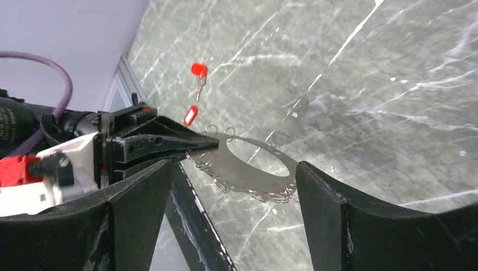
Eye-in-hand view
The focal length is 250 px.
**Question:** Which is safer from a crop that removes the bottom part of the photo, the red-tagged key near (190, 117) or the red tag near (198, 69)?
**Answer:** the red tag

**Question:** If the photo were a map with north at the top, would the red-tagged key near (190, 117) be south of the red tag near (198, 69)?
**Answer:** yes

